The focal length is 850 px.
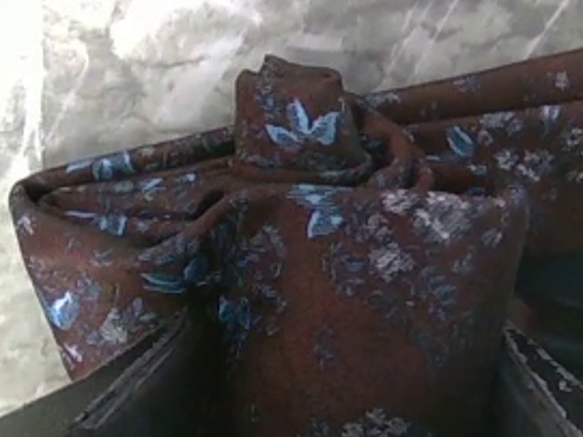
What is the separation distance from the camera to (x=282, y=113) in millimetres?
136

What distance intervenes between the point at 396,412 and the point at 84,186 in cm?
6.8

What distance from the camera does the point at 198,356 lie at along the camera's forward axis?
5.57 inches

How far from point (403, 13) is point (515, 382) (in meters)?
0.07

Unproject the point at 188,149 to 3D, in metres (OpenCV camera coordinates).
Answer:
(-0.018, -0.012, 0.154)

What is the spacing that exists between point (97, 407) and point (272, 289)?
3.3 centimetres

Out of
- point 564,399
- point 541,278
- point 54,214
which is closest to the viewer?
point 564,399

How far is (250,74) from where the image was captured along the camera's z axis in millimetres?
142

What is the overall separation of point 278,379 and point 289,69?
0.172 ft

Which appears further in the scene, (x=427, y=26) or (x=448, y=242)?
(x=427, y=26)

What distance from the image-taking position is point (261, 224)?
0.12m

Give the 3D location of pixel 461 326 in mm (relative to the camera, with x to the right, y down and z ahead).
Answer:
(25, 16, 121)

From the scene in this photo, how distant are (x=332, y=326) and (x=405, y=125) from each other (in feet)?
0.16

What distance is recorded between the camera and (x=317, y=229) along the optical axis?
0.12 meters

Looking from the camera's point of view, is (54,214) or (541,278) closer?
(54,214)

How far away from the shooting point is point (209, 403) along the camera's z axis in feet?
0.47

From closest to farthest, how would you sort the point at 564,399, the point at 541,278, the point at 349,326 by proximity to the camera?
the point at 564,399 → the point at 349,326 → the point at 541,278

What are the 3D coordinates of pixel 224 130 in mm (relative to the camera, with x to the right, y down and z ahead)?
(-12, -16, 157)

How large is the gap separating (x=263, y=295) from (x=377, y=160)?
3.2cm

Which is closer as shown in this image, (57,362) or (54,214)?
(54,214)

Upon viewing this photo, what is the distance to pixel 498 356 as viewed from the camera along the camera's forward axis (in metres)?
0.13

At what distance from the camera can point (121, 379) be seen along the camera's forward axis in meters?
0.11

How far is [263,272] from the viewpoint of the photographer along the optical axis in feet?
0.41
